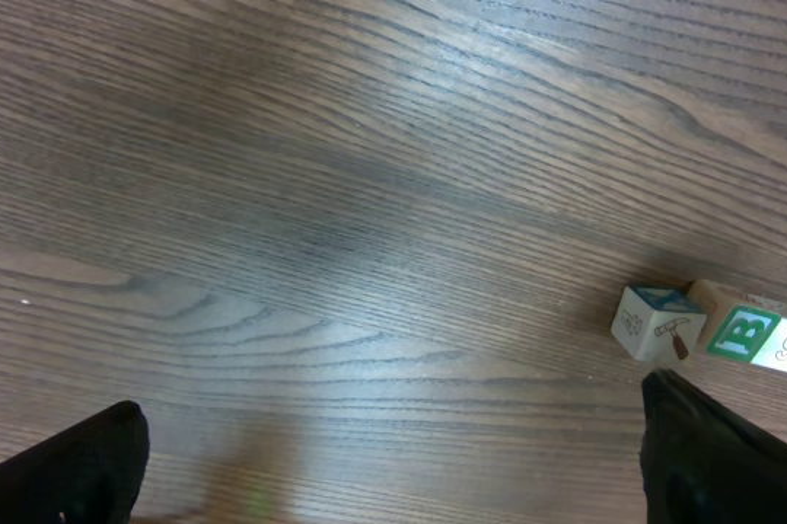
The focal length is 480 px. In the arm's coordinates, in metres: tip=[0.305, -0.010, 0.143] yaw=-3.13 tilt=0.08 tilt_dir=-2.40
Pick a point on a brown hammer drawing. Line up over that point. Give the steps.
Brown hammer drawing: pixel (669, 326)
Going straight down, the gripper lands at: (369, 211)
Gap right in the image ~ 0.150 m
Gap up in the image ~ -0.052 m
Image right, in the arm's axes = (cos(yaw), sin(yaw)) = (cos(-3.13), sin(-3.13)) = (-1.000, -0.012)
Image up, in the arm's axes = (-sin(yaw), cos(yaw)) = (0.012, -1.000)
Move = gap right * image right + gap up * image up = 0.150 * (-1.000, -0.012) + (-0.052) * (0.012, -1.000) = (-0.151, 0.050) m
New position = tip + move = (0.305, -0.010) + (-0.151, 0.050) = (0.154, 0.040) m
Length of the move = sqrt((-0.151)**2 + 0.050**2) = 0.159 m
Lined up to begin with (within 0.02 m)? 0.159 >= 0.02, so no
